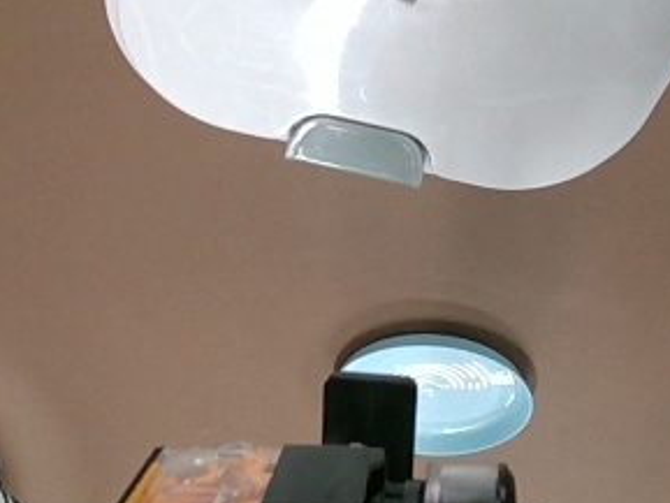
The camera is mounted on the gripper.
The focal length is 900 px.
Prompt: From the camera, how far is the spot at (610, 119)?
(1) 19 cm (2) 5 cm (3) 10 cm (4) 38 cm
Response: (4)

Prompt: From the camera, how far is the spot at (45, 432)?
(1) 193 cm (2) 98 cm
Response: (2)

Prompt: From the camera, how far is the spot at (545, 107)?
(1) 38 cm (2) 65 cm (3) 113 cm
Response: (1)

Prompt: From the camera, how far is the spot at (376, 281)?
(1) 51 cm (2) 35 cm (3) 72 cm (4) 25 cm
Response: (3)

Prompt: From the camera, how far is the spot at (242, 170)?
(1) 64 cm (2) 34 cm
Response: (1)

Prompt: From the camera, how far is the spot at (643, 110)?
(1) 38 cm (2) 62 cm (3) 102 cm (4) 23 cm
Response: (1)

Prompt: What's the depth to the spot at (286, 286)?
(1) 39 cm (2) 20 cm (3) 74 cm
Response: (3)

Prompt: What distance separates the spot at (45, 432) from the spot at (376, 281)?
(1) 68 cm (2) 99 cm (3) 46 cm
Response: (3)

